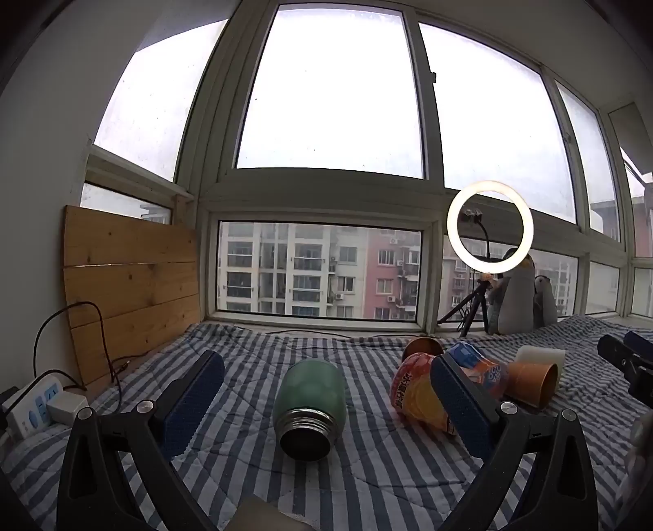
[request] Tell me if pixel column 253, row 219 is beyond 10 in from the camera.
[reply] yes
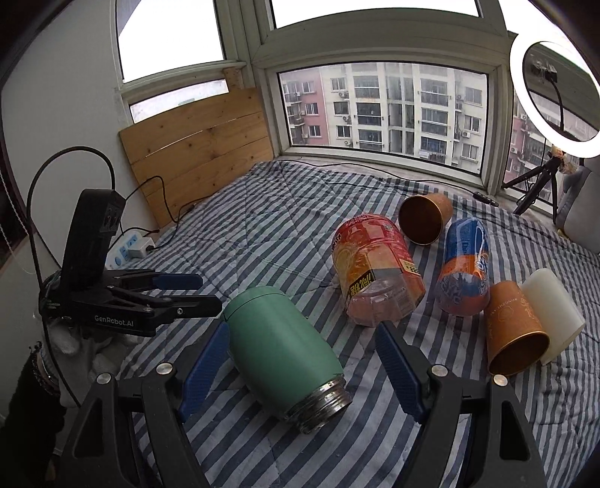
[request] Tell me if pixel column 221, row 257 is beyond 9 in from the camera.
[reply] yes
